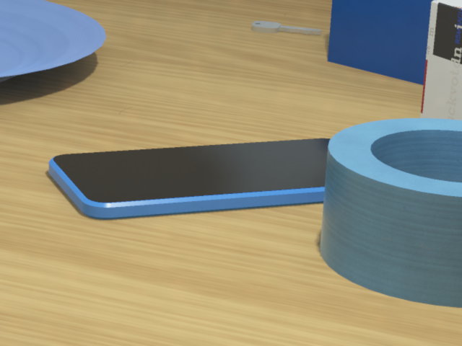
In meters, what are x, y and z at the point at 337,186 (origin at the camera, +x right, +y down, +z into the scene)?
(0.045, 0.006, 0.696)

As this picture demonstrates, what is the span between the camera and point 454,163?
2.471 ft

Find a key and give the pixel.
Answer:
(279, 27)

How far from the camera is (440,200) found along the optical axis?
26.04 inches

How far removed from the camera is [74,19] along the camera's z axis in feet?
3.417

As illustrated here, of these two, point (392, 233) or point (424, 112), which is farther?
point (424, 112)

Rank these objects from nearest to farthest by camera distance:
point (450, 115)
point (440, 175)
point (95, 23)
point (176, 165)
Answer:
point (440, 175) < point (176, 165) < point (450, 115) < point (95, 23)

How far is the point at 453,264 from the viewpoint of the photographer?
66.9 cm

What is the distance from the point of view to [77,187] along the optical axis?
2.512 feet

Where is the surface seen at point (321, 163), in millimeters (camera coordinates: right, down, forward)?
(45, -5, 820)

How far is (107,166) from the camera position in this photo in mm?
798

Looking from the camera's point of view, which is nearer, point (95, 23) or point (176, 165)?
point (176, 165)

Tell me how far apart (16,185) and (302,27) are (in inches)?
15.15

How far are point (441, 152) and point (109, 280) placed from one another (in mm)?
172

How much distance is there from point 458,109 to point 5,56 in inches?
11.51

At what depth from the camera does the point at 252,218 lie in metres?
0.763

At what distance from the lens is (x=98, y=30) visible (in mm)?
1010

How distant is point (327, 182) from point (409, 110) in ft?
0.831
